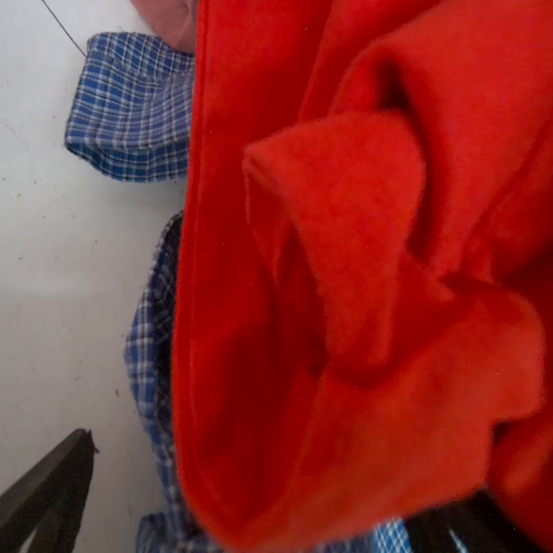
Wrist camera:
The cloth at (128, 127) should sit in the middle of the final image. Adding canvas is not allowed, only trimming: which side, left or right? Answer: right
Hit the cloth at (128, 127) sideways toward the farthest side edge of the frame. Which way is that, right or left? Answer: right
